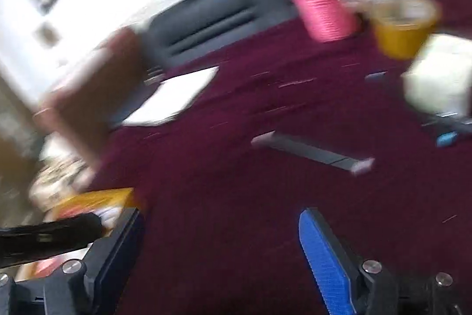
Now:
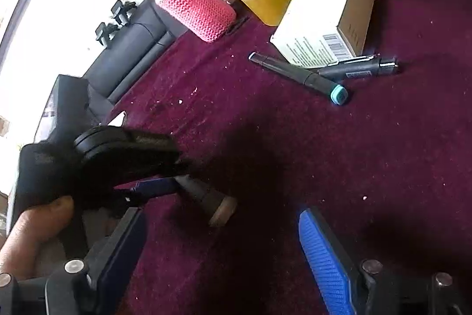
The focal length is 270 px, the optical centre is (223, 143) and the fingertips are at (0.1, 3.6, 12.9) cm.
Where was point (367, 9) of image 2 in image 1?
out of view
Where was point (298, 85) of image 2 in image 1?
[412, 117]
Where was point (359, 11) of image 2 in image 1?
out of view
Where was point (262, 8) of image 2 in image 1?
[391, 38]
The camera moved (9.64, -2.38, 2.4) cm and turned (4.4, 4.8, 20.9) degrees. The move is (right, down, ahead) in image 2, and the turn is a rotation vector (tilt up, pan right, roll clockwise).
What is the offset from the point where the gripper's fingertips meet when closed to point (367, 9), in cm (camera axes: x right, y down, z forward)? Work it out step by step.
Match in image 1: out of view, so can't triangulate
Depth by eye ≈ 19.6 cm
Right of the camera ≈ 13.0 cm
Down from the camera ≈ -12.0 cm
Offset = (right, down, depth) − fingertips = (13.0, -12.0, 19.6) − (0.1, 3.6, 12.9) = (12.9, -15.6, 6.7) cm
Between the fingers? no
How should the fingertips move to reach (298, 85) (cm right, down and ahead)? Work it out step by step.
Match in image 1: (412, 117)
Lens distortion: too large to triangulate
Depth by eye ≈ 23.6 cm
Right of the camera ≈ 6.9 cm
Down from the camera ≈ -5.2 cm
Offset = (right, down, depth) − fingertips = (6.9, -5.2, 23.6) − (0.1, 3.6, 12.9) = (6.8, -8.8, 10.7) cm
Between the fingers? no
